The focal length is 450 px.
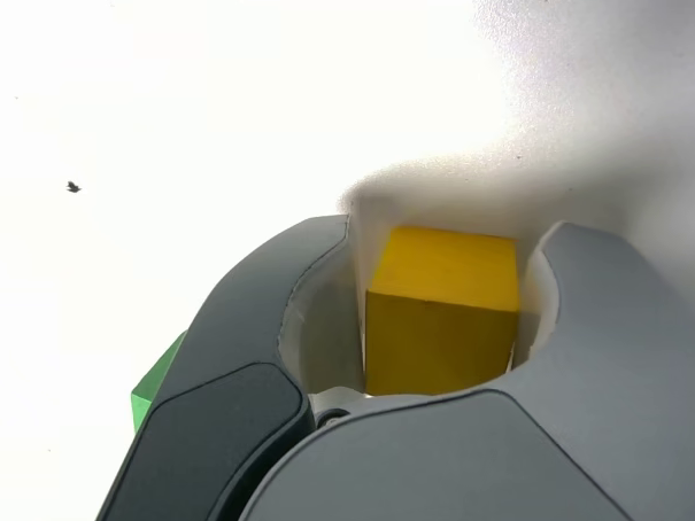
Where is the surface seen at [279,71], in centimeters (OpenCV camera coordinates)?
(-2.1, -5.7, 13.5)

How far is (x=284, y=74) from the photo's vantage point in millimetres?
136

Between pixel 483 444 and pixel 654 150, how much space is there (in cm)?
10.6

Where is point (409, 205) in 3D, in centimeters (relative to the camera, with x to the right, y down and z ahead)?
(2.0, -1.8, 14.7)

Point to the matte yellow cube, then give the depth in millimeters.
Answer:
(442,309), 114 millimeters

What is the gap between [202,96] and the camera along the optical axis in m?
0.146

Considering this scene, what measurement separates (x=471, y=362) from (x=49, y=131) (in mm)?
173

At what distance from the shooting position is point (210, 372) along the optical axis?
0.075 metres

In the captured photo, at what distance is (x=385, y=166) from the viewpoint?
0.142 meters

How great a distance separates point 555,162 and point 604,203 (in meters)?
0.020

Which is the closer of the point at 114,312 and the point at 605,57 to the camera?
the point at 605,57

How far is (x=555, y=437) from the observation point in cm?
5.5

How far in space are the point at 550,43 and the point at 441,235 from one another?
0.061m

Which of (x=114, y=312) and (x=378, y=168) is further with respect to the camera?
(x=114, y=312)

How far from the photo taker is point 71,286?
215 mm

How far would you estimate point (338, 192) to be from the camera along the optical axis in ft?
0.497

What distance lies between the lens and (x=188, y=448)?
2.52 inches

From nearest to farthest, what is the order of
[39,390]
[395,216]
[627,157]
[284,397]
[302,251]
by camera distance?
[284,397] → [302,251] → [627,157] → [395,216] → [39,390]
